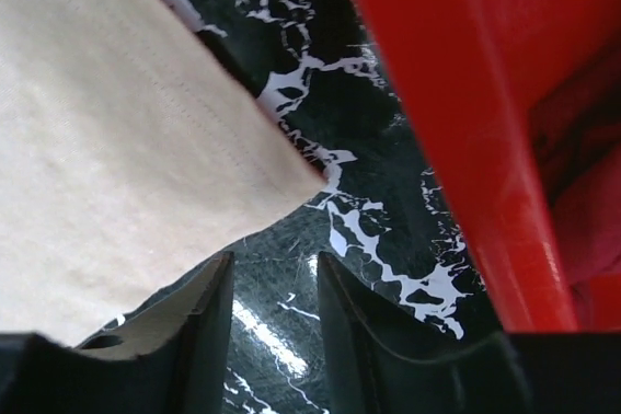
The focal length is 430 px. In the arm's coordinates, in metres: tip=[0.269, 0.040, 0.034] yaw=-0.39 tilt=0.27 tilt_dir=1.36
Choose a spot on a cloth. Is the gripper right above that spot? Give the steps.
Cloth: at (98, 158)
Going straight down, the gripper lands at: (278, 214)
Offset right in the image ≈ -0.067 m
Offset up in the image ≈ 0.026 m
Image right, in the arm's axes = (cos(yaw), sin(yaw)) = (cos(-0.39), sin(-0.39)) = (0.925, -0.380)
Image up, in the arm's axes = (-sin(yaw), cos(yaw)) = (0.380, 0.925)
Move = offset right · image right + offset up · image up = -0.067 · (0.925, -0.380) + 0.026 · (0.380, 0.925) = (-0.052, 0.050) m
Target = tip + move = (0.269, 0.040) + (-0.052, 0.050) = (0.217, 0.090) m
Length of the move = √((-0.052)² + 0.050²) = 0.072 m
Lined up (within 0.02 m)? 0.072 ≥ 0.02, so no
